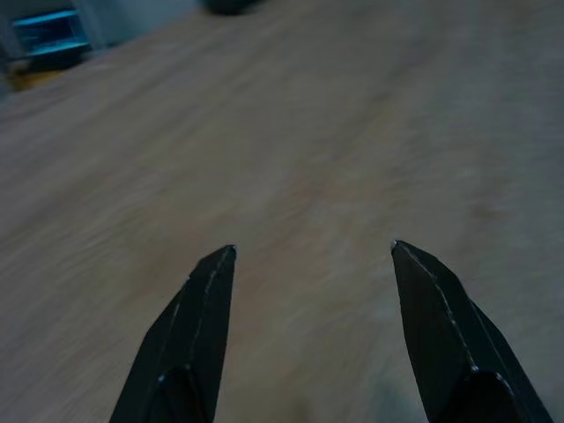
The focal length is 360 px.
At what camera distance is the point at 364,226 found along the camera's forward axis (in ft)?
0.78

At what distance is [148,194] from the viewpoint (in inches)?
11.50

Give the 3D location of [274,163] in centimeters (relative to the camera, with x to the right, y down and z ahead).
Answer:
(-0.9, -4.0, 29.9)

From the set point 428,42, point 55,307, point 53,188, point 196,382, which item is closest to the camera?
point 196,382

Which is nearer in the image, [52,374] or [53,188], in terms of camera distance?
[52,374]

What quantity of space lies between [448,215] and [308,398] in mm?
143

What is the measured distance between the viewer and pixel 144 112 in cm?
39.4

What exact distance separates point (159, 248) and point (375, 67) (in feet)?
0.97

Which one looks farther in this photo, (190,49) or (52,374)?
(190,49)

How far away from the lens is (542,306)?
0.18 meters

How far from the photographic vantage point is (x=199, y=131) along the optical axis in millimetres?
350

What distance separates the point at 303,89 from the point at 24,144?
0.29 metres

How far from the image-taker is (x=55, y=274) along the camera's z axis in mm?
244

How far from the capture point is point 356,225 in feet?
0.79

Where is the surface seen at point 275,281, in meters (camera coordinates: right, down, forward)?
(-0.006, 0.041, 0.217)

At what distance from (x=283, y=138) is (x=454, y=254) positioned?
0.17 m

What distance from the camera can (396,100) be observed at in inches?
13.45

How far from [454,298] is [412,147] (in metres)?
0.23

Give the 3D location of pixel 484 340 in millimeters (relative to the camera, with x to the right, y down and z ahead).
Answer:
(38, 24, 70)

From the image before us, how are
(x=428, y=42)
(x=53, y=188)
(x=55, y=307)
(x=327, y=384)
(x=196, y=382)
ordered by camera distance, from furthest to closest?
(x=428, y=42)
(x=53, y=188)
(x=55, y=307)
(x=327, y=384)
(x=196, y=382)

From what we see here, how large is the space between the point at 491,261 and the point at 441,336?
0.507ft

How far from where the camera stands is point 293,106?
36.0 cm

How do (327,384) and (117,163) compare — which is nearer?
(327,384)
